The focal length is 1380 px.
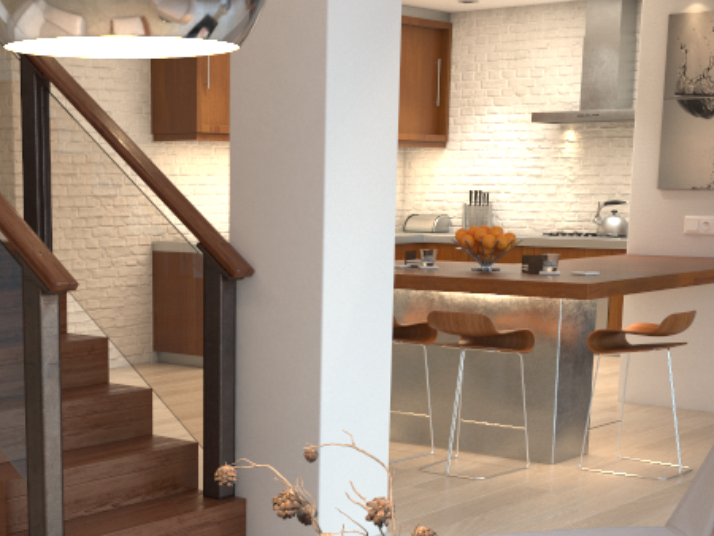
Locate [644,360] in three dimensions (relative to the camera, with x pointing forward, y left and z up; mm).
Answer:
(8837, -1765, -591)

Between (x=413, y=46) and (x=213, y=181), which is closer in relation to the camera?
(x=213, y=181)

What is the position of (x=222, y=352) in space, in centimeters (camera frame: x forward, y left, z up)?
(519, 50, -32)

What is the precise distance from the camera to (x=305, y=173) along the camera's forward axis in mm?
5037

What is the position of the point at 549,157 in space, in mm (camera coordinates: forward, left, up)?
(12246, -1601, 897)

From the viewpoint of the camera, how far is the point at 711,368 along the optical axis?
8599 mm

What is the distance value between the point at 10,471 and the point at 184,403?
838 mm

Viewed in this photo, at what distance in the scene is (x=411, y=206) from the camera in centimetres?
1307

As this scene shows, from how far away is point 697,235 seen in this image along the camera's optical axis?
8.64 metres

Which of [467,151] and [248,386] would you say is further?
[467,151]

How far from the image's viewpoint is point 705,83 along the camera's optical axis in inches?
337

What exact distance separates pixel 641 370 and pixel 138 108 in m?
4.06

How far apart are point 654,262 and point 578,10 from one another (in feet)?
15.0

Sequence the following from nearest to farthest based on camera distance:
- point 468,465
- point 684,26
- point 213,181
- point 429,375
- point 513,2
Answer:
1. point 468,465
2. point 429,375
3. point 684,26
4. point 213,181
5. point 513,2

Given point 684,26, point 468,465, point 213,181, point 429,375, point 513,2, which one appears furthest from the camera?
point 513,2

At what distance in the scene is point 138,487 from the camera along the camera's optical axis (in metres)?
5.12

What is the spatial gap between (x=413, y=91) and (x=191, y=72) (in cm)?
287

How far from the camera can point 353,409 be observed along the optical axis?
5200 millimetres

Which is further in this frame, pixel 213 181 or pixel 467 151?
pixel 467 151

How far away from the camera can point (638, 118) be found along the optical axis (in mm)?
8832

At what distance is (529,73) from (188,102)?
11.4ft

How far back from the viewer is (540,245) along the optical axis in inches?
457

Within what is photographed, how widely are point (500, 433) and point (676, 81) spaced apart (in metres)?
2.75
